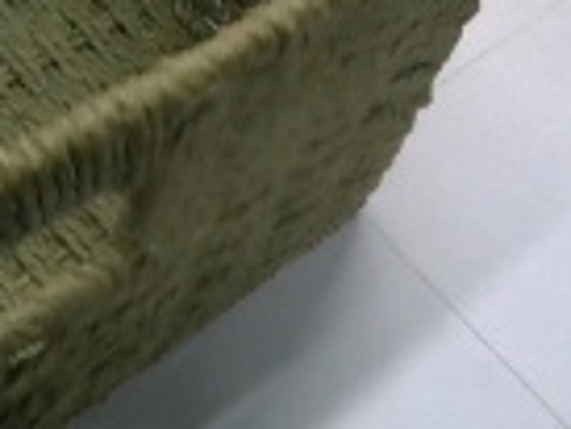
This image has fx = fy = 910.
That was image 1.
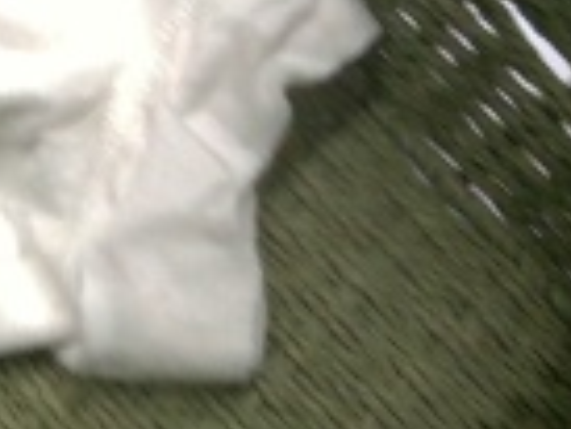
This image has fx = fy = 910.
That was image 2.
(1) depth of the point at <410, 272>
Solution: 8.5 inches
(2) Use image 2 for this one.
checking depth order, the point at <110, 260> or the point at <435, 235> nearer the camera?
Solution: the point at <110, 260>
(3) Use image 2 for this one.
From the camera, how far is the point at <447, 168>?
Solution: 8.8 inches
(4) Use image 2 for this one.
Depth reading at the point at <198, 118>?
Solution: 7.2 inches
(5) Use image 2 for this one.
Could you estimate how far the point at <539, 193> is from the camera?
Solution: 7.9 inches
